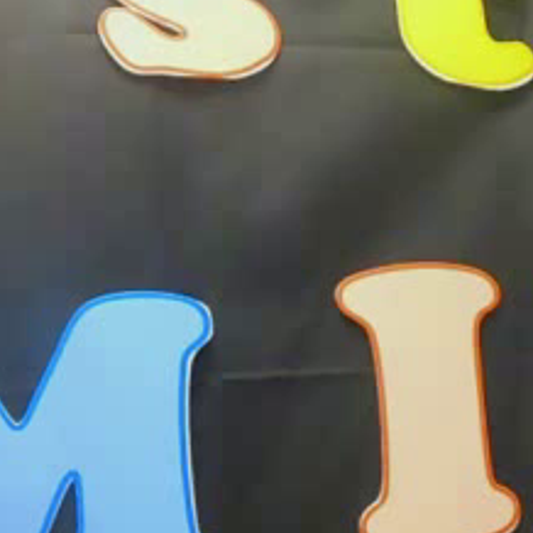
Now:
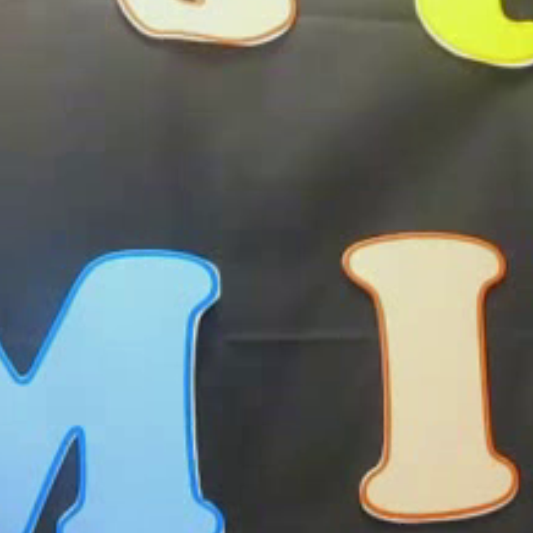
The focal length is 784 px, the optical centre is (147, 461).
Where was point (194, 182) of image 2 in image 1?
[183, 219]
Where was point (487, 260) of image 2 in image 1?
[482, 288]
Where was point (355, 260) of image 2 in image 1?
[349, 294]
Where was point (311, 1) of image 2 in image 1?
[295, 30]
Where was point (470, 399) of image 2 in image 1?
[469, 431]
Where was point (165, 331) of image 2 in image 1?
[158, 373]
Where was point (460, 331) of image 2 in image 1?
[457, 362]
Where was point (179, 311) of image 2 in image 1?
[172, 352]
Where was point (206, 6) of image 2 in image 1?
[190, 39]
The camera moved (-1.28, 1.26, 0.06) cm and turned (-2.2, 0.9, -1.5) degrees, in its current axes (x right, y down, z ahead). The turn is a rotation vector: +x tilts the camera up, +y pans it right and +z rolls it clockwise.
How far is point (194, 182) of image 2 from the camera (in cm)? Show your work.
Match in image 1: (183, 219)
Lens distortion: too large to triangulate
Estimated depth ≈ 61.3 cm
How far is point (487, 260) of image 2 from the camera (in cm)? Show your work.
Match in image 1: (482, 288)
Lens distortion: too large to triangulate
Estimated depth ≈ 63.0 cm
